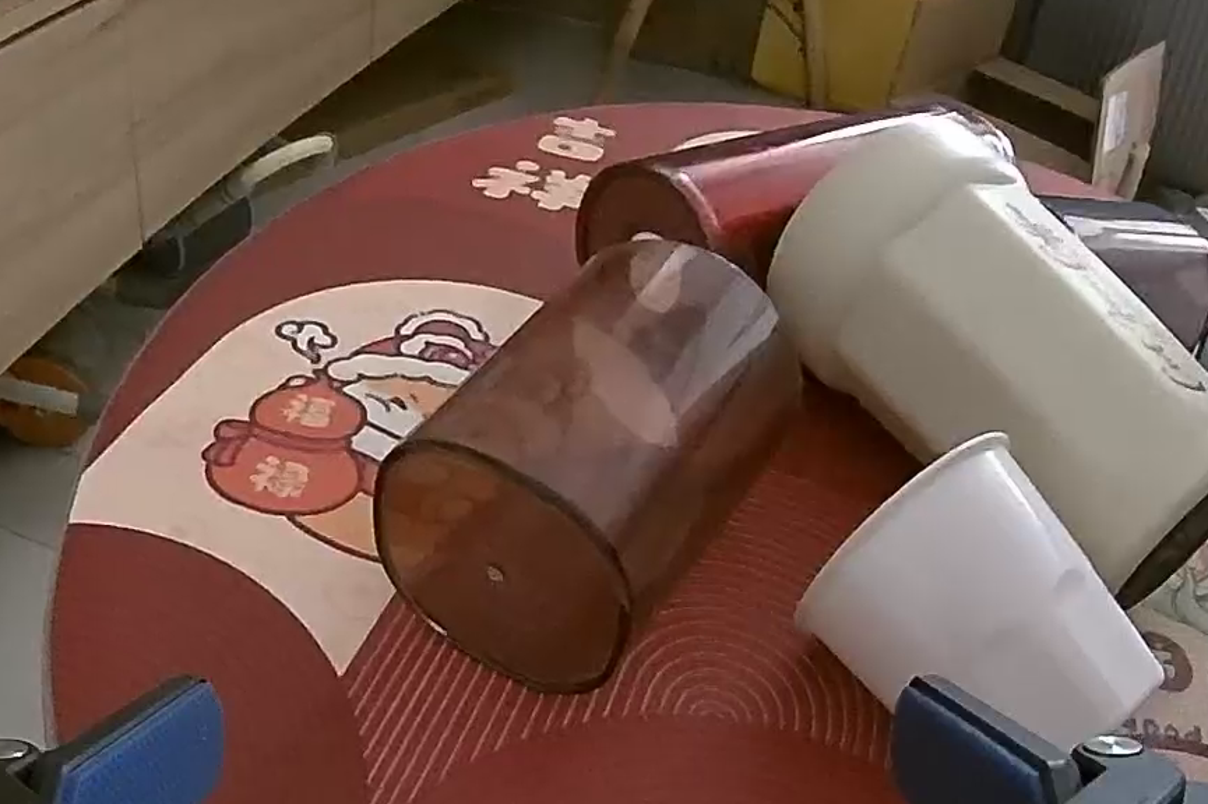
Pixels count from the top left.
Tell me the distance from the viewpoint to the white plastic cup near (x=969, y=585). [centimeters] approx. 19.5 centimeters
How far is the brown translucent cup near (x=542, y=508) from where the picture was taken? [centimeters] approx. 19.2 centimeters
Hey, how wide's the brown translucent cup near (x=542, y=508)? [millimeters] approx. 59 millimeters
